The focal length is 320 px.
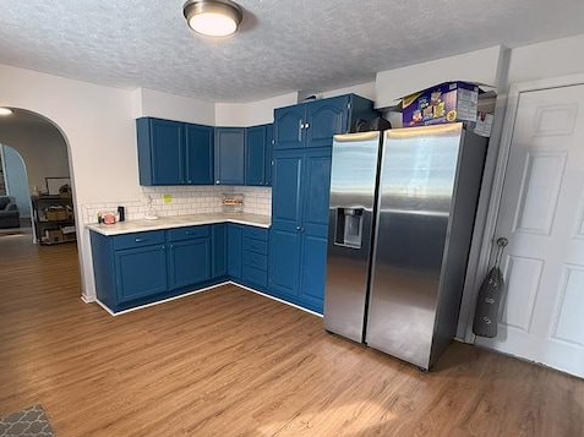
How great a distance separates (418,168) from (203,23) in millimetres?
1655

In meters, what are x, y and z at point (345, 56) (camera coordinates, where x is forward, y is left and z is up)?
(2.78, -0.40, 1.29)

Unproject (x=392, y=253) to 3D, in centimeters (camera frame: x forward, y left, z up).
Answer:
(251, -73, -28)

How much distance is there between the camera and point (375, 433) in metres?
1.80

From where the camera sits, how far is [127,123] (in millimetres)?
3567

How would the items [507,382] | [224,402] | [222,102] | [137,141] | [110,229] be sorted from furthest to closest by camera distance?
[222,102] → [137,141] → [110,229] → [507,382] → [224,402]

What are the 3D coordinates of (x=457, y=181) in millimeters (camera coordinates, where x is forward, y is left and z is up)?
(2286, -1058, 226)

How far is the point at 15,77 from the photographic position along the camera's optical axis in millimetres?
2722

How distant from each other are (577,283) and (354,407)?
1869mm

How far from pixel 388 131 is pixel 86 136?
298 cm

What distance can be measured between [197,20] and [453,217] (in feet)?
6.70

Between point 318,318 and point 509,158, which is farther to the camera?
point 318,318

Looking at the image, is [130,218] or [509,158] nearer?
[509,158]

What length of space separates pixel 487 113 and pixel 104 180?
3.66 m

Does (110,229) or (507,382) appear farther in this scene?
(110,229)

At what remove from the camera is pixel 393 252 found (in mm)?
2508

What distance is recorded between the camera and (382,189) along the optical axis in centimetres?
254

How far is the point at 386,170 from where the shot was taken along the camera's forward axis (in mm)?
2514

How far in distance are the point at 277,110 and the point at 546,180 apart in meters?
2.39

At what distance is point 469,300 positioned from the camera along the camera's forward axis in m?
2.91

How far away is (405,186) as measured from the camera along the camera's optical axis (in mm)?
2435

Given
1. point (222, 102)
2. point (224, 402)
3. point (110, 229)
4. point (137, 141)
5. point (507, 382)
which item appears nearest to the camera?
point (224, 402)

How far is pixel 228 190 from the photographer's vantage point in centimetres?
477
